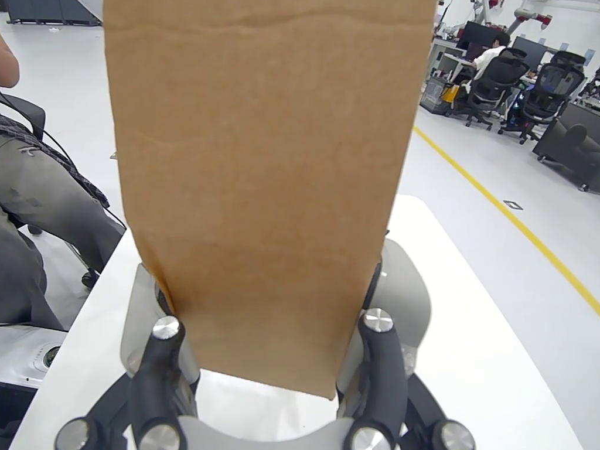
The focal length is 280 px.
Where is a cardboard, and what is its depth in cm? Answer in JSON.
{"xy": [265, 84], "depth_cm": 6.4}
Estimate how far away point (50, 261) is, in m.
1.169
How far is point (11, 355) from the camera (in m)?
0.526
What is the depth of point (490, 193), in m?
2.180
